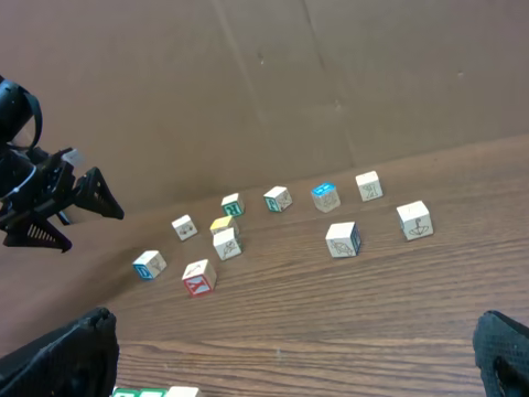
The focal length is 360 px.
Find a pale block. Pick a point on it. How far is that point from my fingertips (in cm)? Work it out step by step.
Where the fingertips would meet: pixel (303, 328), depth ≈ 9.5 cm
Pale block: pixel (413, 214), depth ≈ 39.5 cm
Ahead = object depth - fingertip depth = 39.5 - 9.5 = 30.0 cm
Right of the fingertips ≈ 12.1 cm
Down from the fingertips ≈ -1.6 cm
Total distance = sqrt(ahead^2 + right^2 + down^2) = sqrt(30.0^2 + 12.1^2 + (-1.6)^2) = 32.4 cm
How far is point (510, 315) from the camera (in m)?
0.280
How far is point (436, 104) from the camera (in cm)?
55.0
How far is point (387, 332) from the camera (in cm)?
30.7
